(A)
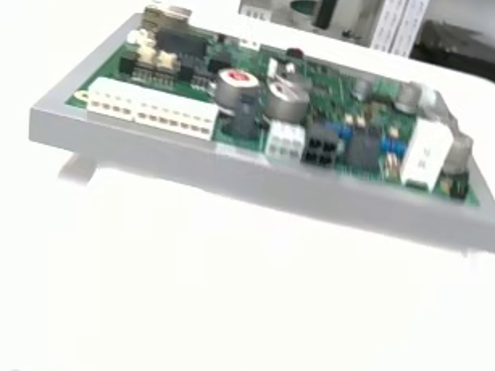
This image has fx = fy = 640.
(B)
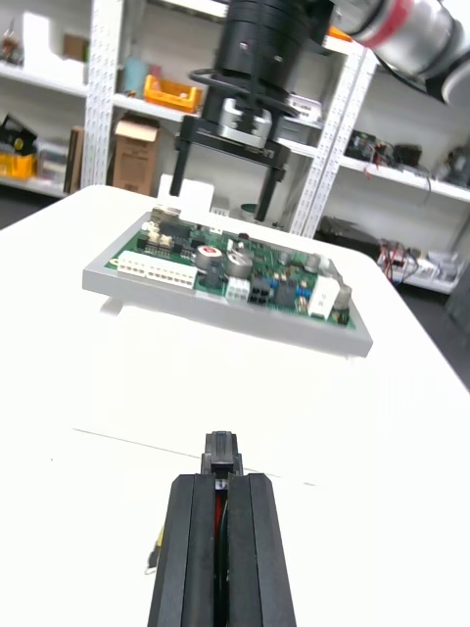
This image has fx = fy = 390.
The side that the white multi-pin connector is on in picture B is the left.
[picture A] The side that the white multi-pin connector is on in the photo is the left.
